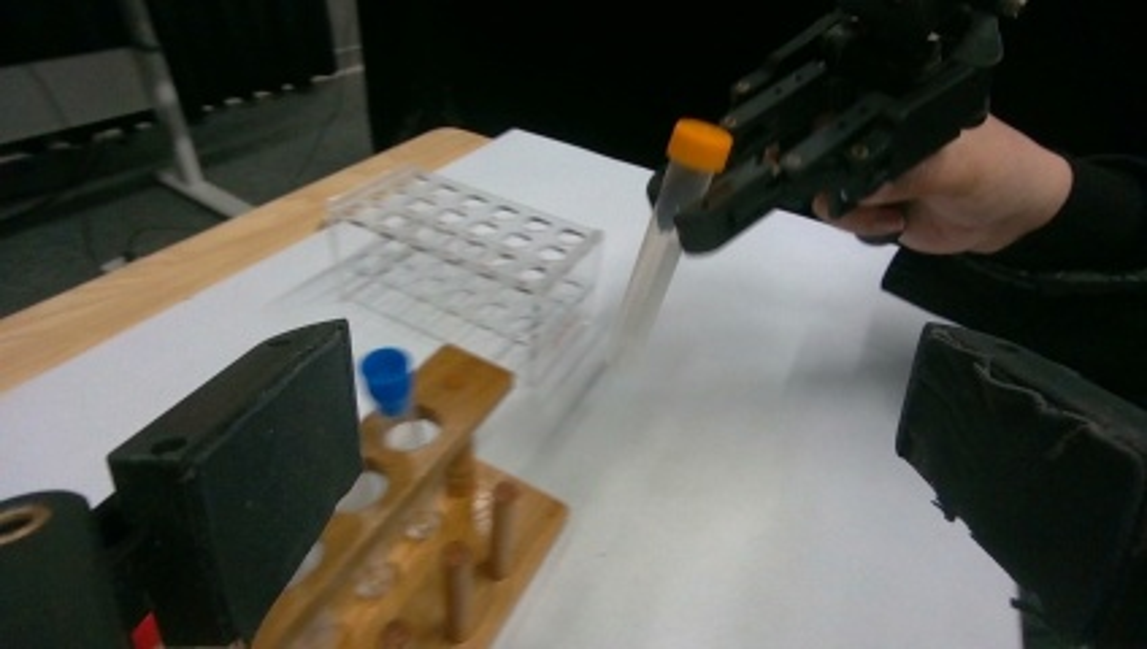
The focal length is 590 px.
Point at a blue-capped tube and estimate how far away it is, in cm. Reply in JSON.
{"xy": [385, 377], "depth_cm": 18.5}
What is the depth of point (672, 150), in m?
0.21
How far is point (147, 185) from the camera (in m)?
1.70
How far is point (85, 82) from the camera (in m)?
1.40
